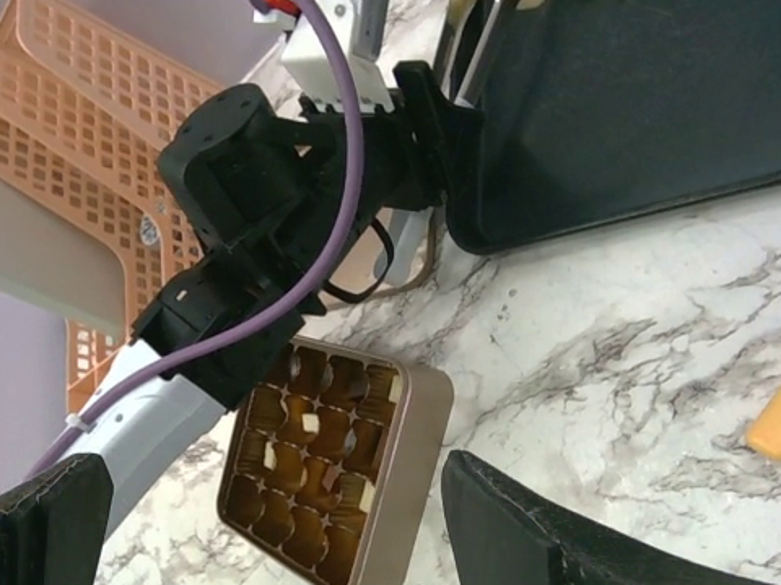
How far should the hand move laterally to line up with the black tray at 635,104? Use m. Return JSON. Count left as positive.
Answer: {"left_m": -0.228}
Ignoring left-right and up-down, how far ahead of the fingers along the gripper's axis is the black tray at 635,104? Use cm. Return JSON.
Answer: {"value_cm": 32.5}
